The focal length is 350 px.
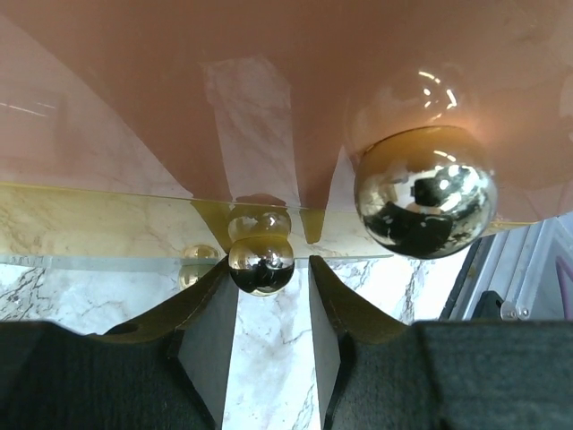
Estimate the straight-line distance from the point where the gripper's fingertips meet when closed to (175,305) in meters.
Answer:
0.06

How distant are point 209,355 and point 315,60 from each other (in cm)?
7.6

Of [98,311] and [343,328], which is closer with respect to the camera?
[343,328]

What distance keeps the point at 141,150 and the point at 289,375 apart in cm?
22.2

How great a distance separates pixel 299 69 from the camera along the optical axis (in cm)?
6.6

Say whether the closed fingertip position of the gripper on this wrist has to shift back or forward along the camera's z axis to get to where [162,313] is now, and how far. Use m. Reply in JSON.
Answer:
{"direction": "back", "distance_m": 0.064}

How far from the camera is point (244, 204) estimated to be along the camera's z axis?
11.5 cm

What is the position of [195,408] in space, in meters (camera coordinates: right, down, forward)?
(-0.022, 0.044, 0.081)

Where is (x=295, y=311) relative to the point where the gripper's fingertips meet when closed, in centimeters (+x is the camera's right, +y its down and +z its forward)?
(1.1, 5.3, 12.5)

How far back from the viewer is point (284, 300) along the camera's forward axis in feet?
0.89

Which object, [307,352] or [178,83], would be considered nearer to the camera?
[178,83]

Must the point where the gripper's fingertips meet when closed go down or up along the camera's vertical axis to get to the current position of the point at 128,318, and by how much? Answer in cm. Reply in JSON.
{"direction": "down", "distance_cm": 4.3}

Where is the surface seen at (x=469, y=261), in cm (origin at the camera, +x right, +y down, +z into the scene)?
(20.1, 4.7, 39.0)

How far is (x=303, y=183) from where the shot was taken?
10.3 centimetres

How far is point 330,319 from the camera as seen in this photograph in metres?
0.08

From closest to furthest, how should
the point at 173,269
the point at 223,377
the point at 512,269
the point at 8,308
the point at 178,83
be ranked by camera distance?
the point at 178,83 → the point at 223,377 → the point at 8,308 → the point at 173,269 → the point at 512,269

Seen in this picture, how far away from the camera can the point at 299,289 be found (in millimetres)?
280

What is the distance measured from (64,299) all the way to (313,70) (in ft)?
0.69

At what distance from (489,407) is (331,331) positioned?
0.05 m

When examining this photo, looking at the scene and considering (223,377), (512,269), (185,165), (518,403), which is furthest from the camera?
(512,269)

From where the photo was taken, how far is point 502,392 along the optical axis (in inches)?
1.19

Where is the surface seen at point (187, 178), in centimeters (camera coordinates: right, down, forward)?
(-2.9, -1.1, 9.8)

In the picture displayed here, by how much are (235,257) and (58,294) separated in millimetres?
144

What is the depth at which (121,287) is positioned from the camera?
0.725 feet

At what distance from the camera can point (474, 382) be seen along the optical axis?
0.101 ft

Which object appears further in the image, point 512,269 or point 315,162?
point 512,269

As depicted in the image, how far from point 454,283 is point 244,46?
37.1cm
